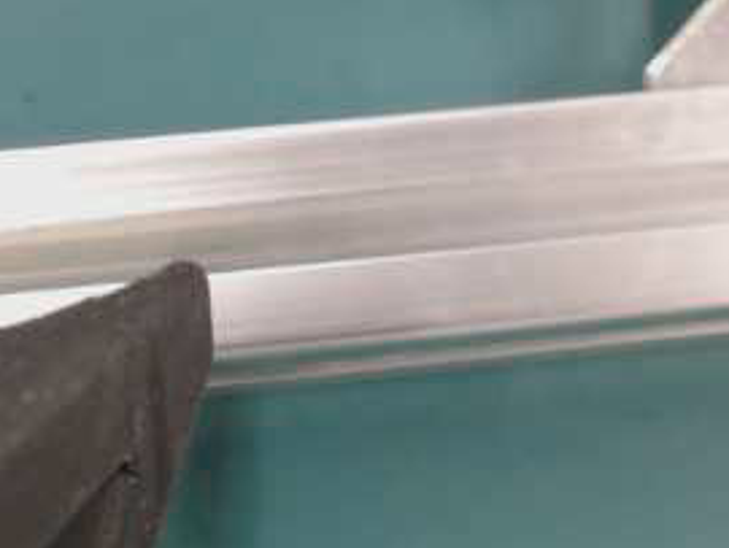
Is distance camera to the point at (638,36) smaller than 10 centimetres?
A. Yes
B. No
B. No
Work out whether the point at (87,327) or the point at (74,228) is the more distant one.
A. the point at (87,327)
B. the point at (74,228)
B. the point at (74,228)
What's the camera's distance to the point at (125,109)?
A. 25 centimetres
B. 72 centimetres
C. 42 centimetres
A. 25 centimetres
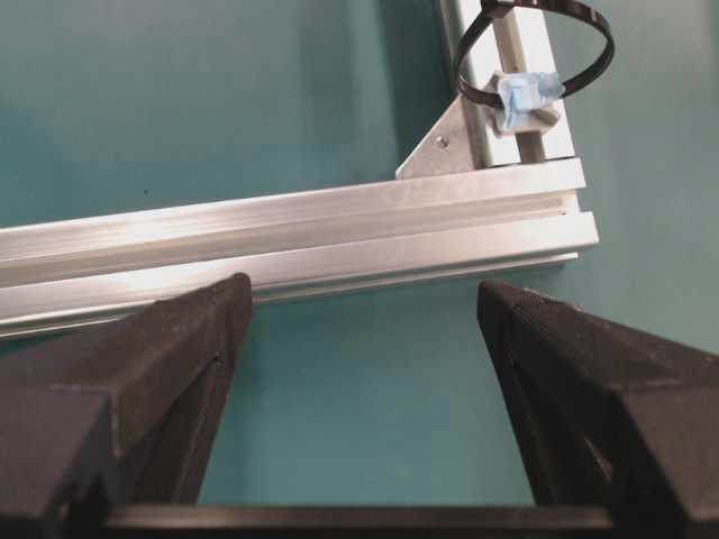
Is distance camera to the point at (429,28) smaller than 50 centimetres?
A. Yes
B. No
A. Yes
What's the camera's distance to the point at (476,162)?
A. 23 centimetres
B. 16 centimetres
A. 23 centimetres
